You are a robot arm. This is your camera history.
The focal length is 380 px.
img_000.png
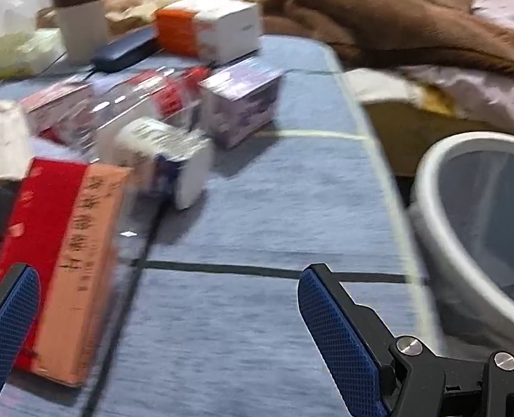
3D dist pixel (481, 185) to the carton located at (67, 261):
37 centimetres
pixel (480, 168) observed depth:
33 centimetres
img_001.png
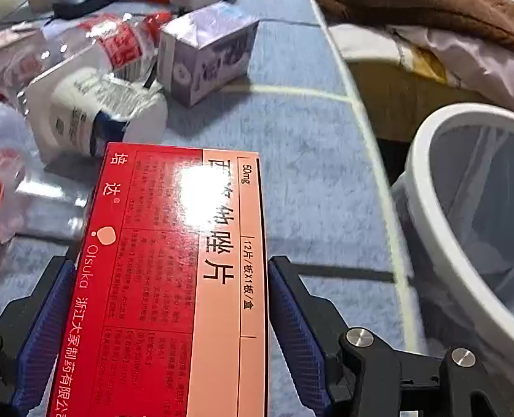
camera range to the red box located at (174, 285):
11 centimetres
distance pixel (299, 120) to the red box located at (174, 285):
17 centimetres
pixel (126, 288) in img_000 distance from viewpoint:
20 centimetres
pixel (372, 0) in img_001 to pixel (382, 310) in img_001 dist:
68 centimetres
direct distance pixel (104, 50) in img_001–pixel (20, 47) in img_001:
8 centimetres
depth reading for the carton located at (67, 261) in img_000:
16 centimetres
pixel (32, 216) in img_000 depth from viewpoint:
16 centimetres
